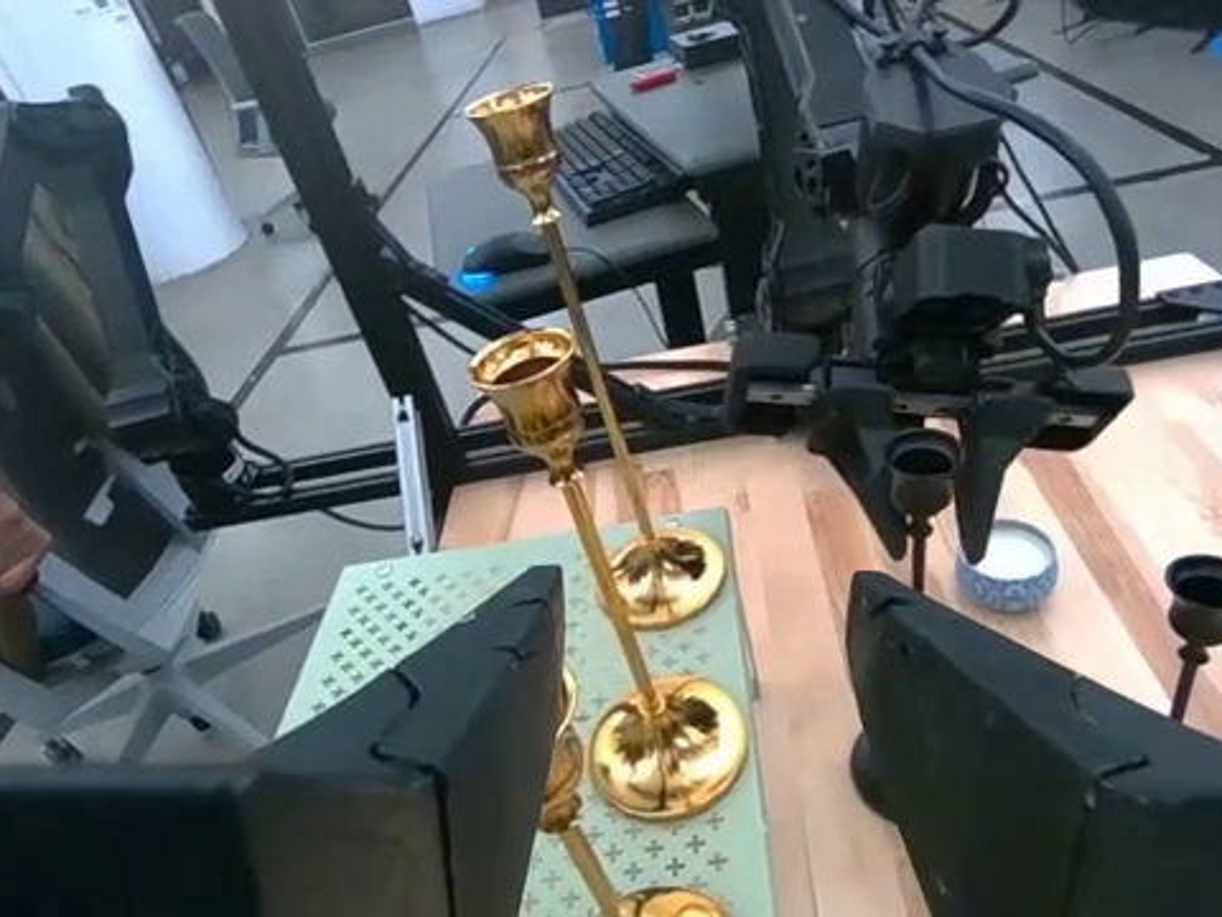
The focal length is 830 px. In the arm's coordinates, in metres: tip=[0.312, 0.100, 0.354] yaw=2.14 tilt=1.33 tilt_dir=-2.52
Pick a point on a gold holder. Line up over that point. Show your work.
Gold holder: at (670, 561)
Spot straight below the gripper: below the image
Gap right in the image ≈ -0.035 m
Gap up in the image ≈ 0.233 m
Image right, in the arm's axes = (cos(yaw), sin(yaw)) = (cos(2.14), sin(2.14)) = (-0.539, 0.842)
Image up, in the arm's axes = (-sin(yaw), cos(yaw)) = (-0.842, -0.539)
Move = gap right × image right + gap up × image up = -0.035 × (-0.539, 0.842) + 0.233 × (-0.842, -0.539) = (-0.177, -0.155) m
New position = tip + move = (0.312, 0.100) + (-0.177, -0.155) = (0.135, -0.055) m
Distance to move = √((-0.177)² + (-0.155)²) = 0.235 m
Lined up before the move (within 0.02 m)? 0.235 ≥ 0.02, so no
